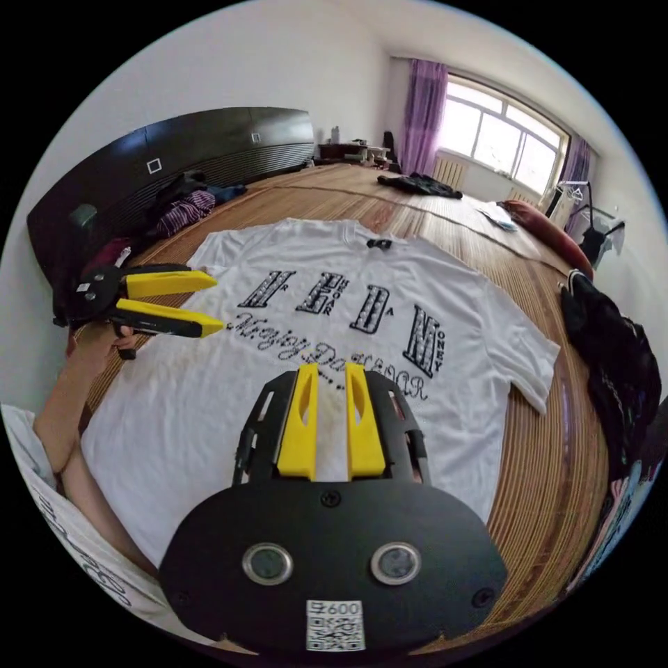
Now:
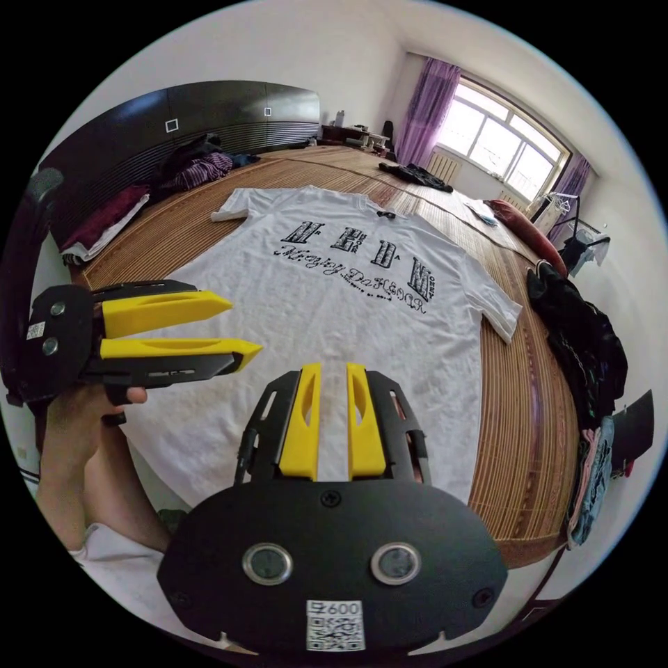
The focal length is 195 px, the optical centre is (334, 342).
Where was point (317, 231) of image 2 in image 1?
[284, 285]
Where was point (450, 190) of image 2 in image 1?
[459, 196]
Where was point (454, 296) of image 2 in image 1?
[471, 360]
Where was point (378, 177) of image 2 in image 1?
[376, 193]
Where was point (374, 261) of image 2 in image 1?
[354, 324]
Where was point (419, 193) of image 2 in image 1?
[424, 205]
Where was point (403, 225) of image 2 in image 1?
[401, 256]
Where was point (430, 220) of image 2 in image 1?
[438, 241]
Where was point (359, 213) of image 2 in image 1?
[344, 247]
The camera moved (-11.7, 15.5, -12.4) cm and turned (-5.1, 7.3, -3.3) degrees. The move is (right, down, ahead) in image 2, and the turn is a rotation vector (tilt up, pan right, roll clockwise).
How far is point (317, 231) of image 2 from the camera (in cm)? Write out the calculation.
In image 1: (284, 285)
Lens distortion: too large to triangulate
Estimated depth ≈ 54.3 cm
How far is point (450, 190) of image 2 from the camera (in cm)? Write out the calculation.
In image 1: (459, 196)
Lens distortion: too large to triangulate
Estimated depth ≈ 135.0 cm
